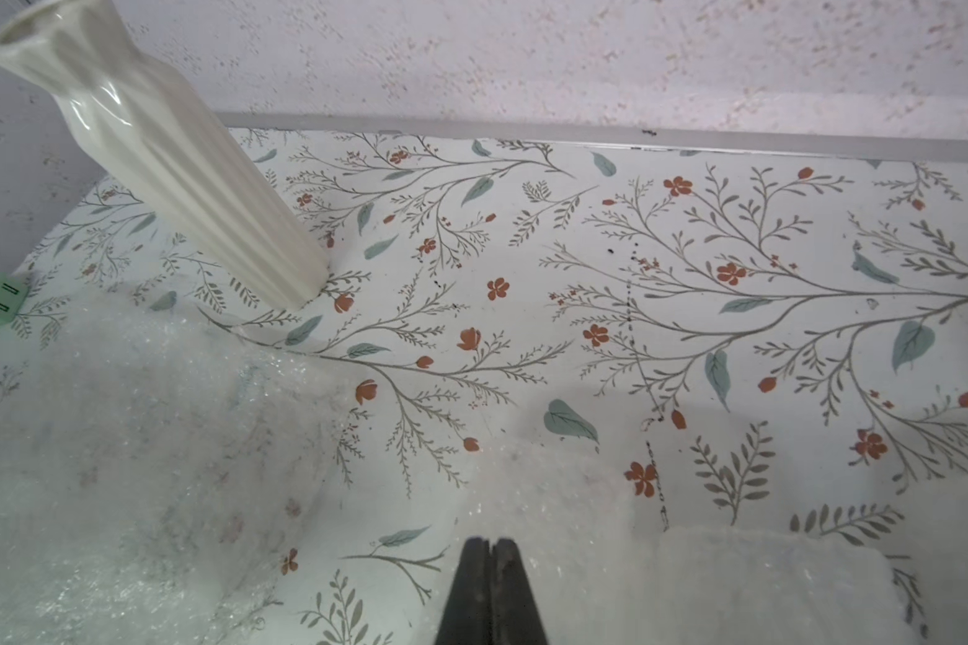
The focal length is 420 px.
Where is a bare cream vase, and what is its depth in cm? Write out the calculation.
Position in the image: (158, 152)
Opposite edges: (129, 190), (209, 108)
Apparent size = √((209 − 129)² + (190 − 108)²) = 115 px
Real size ≈ 5.8 cm
Depth = focal length × real size / apparent size = 420 × 5.8 / 115 = 21.2 cm
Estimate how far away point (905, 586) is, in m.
0.173
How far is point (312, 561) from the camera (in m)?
0.229
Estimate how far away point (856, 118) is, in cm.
30.9
